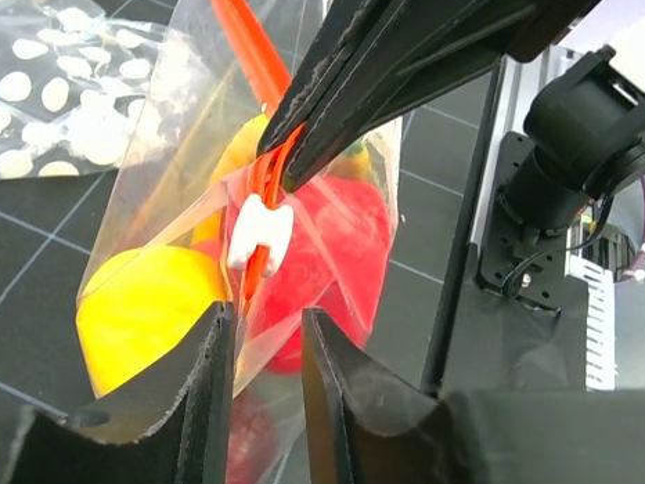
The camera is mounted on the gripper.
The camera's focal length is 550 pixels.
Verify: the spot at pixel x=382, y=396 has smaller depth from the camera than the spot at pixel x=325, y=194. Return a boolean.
True
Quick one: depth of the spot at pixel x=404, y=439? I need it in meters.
0.04 meters.
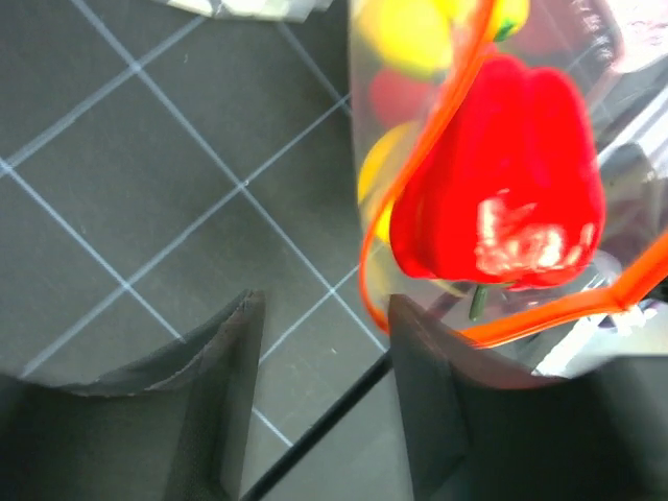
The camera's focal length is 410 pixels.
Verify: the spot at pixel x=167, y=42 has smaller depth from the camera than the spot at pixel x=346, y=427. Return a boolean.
True
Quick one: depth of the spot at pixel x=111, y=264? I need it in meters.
0.29 meters.
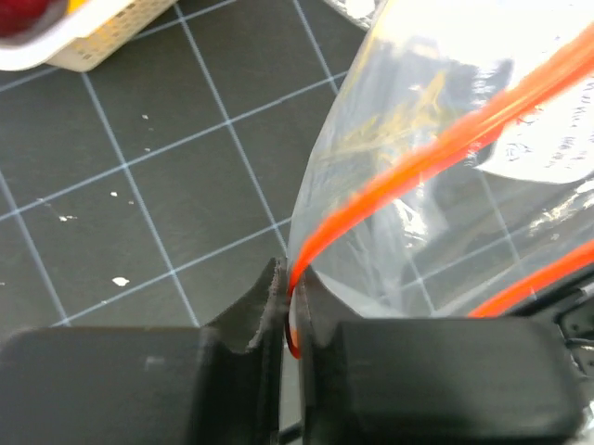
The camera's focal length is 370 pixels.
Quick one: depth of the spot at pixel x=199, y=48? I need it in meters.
0.34 meters.
